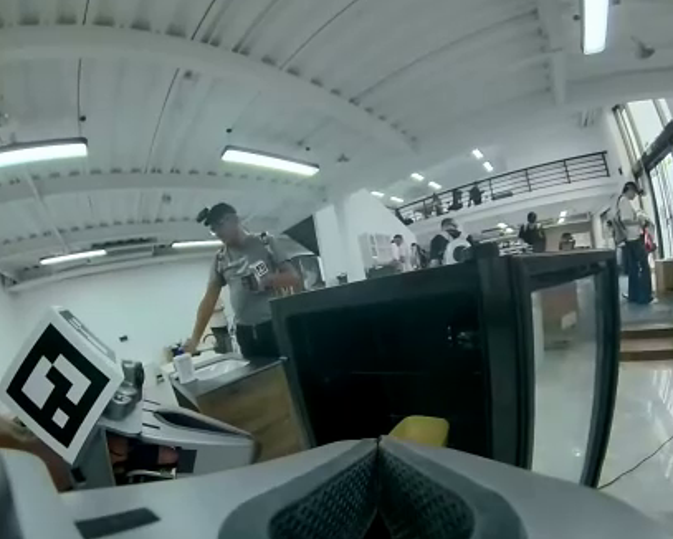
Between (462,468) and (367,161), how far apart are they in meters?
3.88

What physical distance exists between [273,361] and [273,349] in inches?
6.59

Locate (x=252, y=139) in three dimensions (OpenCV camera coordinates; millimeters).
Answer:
(-972, -1481, 2764)

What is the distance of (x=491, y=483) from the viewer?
1.88 inches

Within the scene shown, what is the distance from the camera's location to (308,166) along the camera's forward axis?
2890 millimetres

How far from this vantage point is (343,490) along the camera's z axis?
0.07m

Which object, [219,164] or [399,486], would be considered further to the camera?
[219,164]

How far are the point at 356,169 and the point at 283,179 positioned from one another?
3.654 ft

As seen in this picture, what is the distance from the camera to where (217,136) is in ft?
8.42

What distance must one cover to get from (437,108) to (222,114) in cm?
223.1

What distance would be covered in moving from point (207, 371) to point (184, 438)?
4.649ft

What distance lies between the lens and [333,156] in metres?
3.37

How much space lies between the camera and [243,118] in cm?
237.7

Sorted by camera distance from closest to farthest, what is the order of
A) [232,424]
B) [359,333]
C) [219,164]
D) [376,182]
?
[359,333] < [232,424] < [219,164] < [376,182]

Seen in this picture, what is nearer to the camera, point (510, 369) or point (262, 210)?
point (510, 369)

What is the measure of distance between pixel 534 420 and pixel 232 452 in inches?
11.74

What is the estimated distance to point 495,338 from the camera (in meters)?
0.21

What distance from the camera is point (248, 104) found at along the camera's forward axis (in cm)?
220.4

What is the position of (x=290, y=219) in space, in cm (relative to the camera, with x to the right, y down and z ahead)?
(-89.6, -97.8, 491.7)

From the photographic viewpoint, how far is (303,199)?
4.54 m

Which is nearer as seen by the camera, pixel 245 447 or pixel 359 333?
pixel 245 447

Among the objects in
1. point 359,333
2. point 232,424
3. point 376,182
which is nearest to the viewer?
point 359,333

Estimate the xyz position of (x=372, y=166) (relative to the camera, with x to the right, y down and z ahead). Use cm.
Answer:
(52.0, -159.3, 376.2)
